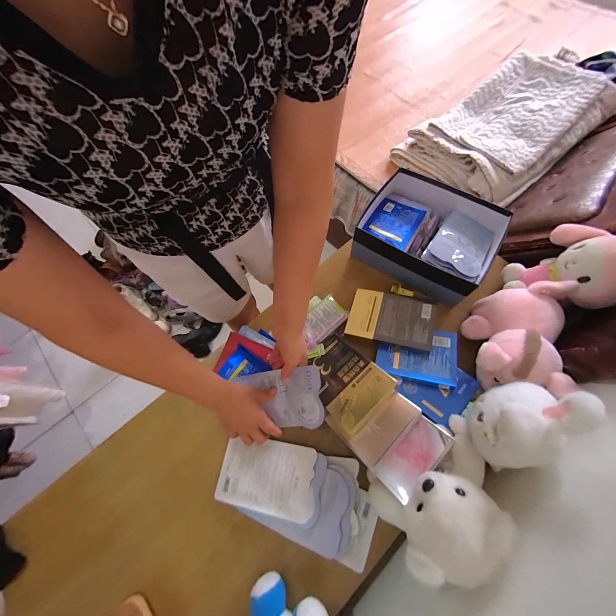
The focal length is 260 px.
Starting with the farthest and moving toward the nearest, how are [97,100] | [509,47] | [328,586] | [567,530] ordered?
1. [509,47]
2. [328,586]
3. [567,530]
4. [97,100]

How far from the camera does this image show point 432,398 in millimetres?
513

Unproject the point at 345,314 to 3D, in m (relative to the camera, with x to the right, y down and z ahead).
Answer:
(0.088, 0.015, 0.596)

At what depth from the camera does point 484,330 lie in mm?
533

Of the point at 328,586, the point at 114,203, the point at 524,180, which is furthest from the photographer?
the point at 524,180

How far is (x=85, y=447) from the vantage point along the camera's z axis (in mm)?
1047

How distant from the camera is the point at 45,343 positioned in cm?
122.1

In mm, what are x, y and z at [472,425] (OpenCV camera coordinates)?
(260, 186, 409)

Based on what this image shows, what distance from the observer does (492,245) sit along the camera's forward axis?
59.4 centimetres

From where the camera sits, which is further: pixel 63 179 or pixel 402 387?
pixel 402 387

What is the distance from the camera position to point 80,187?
199 millimetres

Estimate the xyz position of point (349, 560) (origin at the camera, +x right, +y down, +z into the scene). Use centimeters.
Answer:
(7.2, 43.4, 44.5)

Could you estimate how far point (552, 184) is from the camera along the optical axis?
2.416 feet

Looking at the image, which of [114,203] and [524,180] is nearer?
[114,203]

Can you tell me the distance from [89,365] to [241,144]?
1.418 meters

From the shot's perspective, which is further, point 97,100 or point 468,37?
point 468,37

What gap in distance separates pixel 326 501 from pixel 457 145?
1046 mm

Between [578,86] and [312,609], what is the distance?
1484mm

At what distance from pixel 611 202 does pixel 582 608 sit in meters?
0.747

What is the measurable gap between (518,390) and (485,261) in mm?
316

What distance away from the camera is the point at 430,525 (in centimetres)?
32.6

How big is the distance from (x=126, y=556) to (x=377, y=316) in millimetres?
668

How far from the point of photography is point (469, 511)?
0.325m
